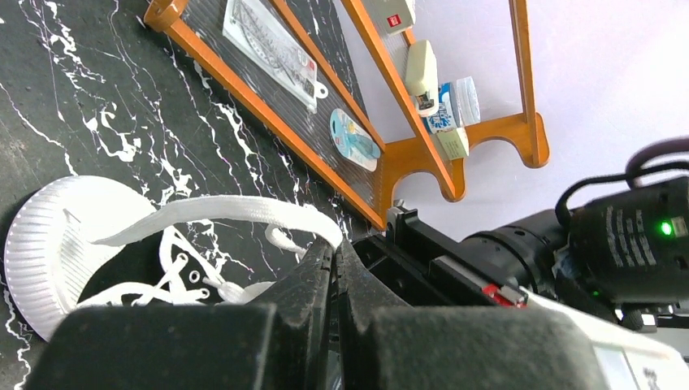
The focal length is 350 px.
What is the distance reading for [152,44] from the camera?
30.3 centimetres

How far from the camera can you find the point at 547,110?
64.5 cm

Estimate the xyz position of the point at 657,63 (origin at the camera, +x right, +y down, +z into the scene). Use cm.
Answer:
(51.2, -21.6, 55.6)

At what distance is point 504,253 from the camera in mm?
185

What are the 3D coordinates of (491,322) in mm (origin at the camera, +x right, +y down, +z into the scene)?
(14, 11, 32)

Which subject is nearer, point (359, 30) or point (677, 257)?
point (677, 257)

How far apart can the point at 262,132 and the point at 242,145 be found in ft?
0.140

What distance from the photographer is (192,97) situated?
33.5 centimetres

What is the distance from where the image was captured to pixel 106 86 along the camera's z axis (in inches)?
10.38

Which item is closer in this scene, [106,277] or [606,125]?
[106,277]

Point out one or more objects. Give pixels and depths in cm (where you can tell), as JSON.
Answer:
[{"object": "white ribbed rubber toe cap", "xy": [44, 244], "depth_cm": 18.7}, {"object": "white laces", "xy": [227, 210]}]

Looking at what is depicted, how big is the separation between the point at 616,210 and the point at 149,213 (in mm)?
272

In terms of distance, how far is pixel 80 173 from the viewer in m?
0.239

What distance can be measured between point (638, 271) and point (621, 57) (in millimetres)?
592

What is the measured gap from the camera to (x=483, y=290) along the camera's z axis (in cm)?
15.1

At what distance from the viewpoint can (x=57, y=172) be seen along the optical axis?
0.744 feet

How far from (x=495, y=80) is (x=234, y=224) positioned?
1.828 ft
